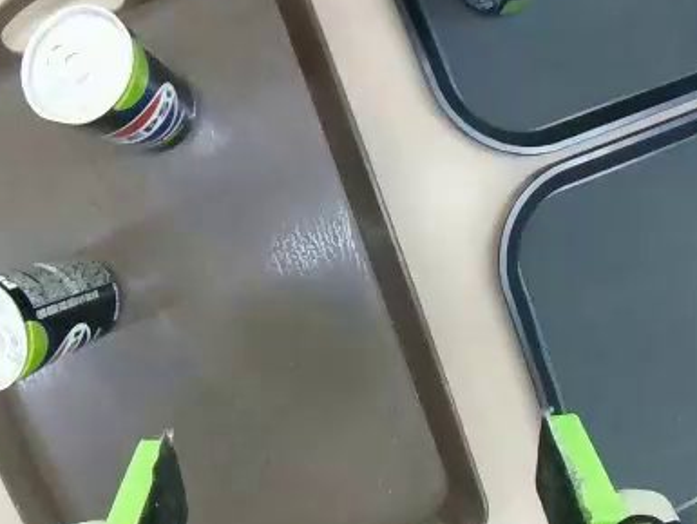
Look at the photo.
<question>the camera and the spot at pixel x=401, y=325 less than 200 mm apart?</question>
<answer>no</answer>
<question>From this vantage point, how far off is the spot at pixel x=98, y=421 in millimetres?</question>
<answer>approx. 387 mm</answer>
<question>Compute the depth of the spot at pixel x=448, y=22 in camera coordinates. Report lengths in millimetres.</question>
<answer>approx. 359 mm</answer>
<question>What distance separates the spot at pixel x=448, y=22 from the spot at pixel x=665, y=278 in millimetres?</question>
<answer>approx. 203 mm</answer>
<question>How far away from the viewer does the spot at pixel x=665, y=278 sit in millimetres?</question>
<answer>approx. 374 mm</answer>
